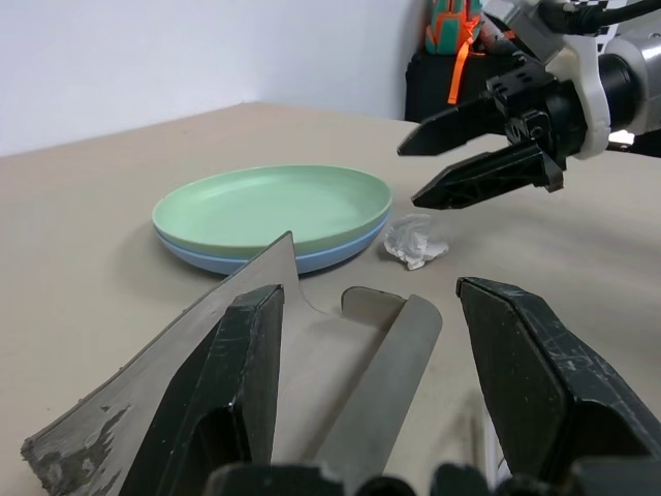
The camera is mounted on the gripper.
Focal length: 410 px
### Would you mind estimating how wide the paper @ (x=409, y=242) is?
3.5 cm or so.

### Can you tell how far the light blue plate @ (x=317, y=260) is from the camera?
Roughly 26.6 cm from the viewpoint.

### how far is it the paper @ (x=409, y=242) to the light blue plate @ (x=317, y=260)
Around 7.3 cm, point to point.

